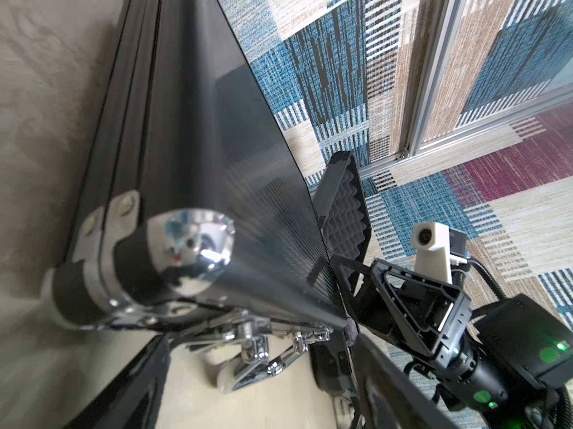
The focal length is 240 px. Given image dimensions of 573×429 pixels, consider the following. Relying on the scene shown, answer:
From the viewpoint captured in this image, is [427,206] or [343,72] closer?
[343,72]

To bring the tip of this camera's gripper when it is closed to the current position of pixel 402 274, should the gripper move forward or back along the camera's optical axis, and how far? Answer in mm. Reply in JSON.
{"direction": "forward", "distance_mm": 177}

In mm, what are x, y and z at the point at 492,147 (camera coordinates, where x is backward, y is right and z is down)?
(-821, 635, -197)

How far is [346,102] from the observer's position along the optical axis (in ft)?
1.96

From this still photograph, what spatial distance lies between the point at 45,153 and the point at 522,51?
88.2 centimetres

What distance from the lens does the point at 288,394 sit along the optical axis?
0.753 feet

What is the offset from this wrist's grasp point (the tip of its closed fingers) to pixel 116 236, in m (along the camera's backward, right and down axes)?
(0.039, -0.032, -0.043)

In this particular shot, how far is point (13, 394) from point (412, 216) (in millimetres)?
924

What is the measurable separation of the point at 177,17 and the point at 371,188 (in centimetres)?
88.8

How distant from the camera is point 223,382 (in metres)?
0.14

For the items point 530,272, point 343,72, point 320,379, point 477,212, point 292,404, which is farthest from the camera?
point 477,212

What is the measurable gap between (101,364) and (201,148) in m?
0.08

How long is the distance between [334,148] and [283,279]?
0.69 m

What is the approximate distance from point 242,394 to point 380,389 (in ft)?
0.36

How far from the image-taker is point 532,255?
27.75 inches

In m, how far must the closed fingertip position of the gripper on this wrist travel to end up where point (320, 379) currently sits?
0.28

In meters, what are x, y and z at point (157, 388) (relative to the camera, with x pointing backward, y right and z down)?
(-0.084, -0.047, 0.059)

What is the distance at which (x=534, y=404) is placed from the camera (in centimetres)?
27.2

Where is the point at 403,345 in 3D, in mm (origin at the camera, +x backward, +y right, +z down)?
(-265, 118, 126)

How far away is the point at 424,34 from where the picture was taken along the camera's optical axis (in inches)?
19.70

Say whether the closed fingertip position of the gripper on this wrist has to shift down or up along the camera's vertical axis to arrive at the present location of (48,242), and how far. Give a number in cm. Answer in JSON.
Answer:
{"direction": "up", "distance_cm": 3.9}

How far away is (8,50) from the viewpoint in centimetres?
7.9

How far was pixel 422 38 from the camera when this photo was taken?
50.7 centimetres

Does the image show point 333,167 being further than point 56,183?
Yes

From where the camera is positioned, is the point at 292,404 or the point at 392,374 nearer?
the point at 392,374

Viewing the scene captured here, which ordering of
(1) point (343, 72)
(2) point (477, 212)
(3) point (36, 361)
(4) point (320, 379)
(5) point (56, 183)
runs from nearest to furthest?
(3) point (36, 361)
(5) point (56, 183)
(4) point (320, 379)
(1) point (343, 72)
(2) point (477, 212)

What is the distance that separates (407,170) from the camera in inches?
34.95
